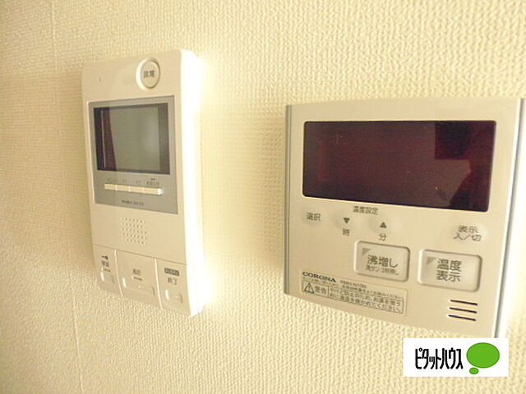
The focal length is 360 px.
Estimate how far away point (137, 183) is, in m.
0.291
